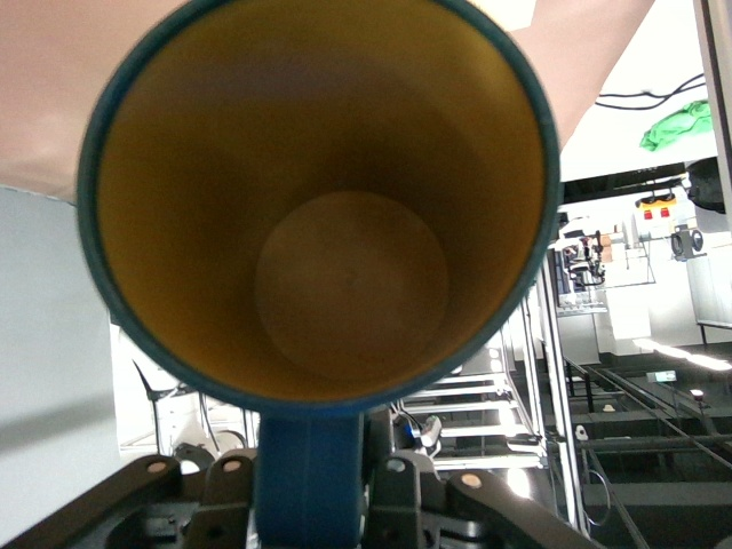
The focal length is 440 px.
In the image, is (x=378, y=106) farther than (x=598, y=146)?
No

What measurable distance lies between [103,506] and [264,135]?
3.77 inches

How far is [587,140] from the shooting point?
107.7 cm

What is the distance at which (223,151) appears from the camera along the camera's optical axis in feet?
0.369

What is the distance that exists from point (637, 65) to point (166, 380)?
44.16 inches

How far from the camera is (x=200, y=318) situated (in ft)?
0.344

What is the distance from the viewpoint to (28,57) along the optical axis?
519 millimetres

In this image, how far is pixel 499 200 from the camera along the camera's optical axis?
101 millimetres

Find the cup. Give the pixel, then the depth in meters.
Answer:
(321,193), 0.155 meters

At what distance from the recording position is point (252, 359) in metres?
0.111

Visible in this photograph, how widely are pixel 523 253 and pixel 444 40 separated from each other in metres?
0.044

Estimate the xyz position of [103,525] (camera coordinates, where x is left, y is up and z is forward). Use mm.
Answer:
(55, -51, 91)

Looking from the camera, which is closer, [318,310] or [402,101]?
[402,101]

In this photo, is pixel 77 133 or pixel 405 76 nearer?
pixel 405 76

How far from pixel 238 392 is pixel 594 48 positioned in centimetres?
76.7

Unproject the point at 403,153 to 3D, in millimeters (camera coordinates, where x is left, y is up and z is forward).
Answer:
(-10, 37, 132)

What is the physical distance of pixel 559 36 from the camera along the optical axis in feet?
1.990

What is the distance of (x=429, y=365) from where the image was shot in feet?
0.255
